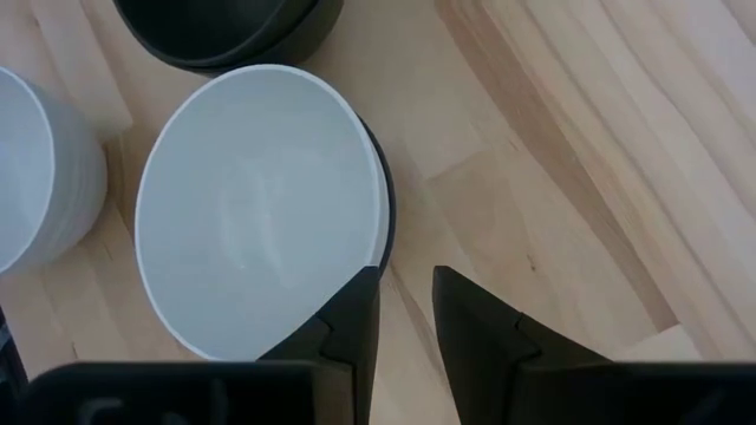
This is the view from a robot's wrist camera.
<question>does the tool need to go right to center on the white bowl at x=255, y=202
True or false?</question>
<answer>False.</answer>
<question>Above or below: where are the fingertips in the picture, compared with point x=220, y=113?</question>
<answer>In the picture, the fingertips are below point x=220, y=113.</answer>
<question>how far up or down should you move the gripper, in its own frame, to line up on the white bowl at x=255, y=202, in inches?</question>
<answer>You'd move 1.1 inches down.</answer>
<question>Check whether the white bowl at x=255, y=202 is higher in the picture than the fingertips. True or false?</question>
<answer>True.</answer>
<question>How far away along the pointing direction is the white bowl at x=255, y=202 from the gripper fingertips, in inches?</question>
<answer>The white bowl at x=255, y=202 is 5.9 inches ahead.</answer>
